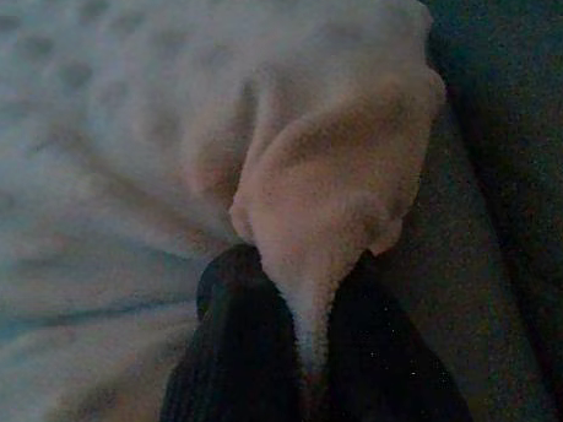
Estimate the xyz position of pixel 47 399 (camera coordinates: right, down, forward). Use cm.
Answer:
(-4.1, 3.3, 8.2)

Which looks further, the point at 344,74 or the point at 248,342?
the point at 344,74

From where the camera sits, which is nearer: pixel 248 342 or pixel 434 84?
pixel 248 342

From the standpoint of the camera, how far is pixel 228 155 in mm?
100

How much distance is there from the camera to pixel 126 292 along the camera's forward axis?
0.327ft

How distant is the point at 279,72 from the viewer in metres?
0.102

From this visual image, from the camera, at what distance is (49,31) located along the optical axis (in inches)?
5.86

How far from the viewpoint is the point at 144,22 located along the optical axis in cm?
13.8

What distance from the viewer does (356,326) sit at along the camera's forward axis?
6.5 cm

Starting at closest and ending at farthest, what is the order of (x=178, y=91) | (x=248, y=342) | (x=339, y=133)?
(x=248, y=342) < (x=339, y=133) < (x=178, y=91)

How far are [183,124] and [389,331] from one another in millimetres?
66

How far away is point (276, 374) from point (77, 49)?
11.9 cm

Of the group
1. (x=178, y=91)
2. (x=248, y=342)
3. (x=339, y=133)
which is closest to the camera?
(x=248, y=342)

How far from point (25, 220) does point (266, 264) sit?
0.067 m

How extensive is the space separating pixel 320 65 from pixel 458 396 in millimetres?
68

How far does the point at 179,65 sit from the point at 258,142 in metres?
0.041

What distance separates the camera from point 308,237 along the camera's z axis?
72 mm

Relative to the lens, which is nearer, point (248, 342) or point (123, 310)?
point (248, 342)

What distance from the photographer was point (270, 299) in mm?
68

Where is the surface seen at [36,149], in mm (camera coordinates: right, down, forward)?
(-60, -15, 119)

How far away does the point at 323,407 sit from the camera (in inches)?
2.58

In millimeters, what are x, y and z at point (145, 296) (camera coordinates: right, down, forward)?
(-28, 17, 99)
